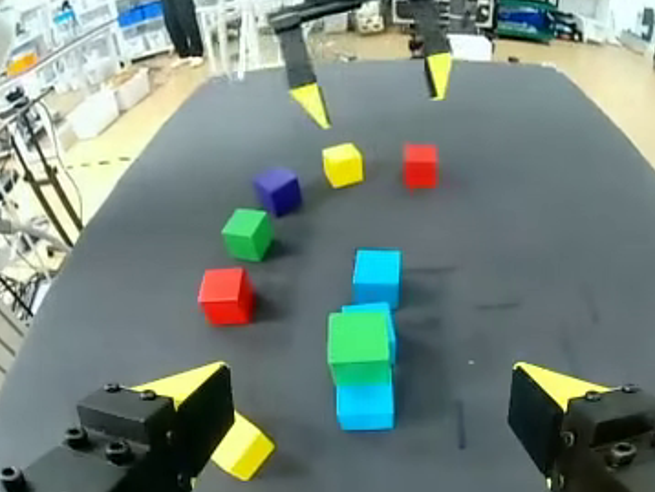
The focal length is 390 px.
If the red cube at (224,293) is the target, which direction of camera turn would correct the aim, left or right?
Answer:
left
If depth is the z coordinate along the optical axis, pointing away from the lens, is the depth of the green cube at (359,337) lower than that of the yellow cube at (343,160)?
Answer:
yes
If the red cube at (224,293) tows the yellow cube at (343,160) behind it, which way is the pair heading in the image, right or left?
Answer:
left
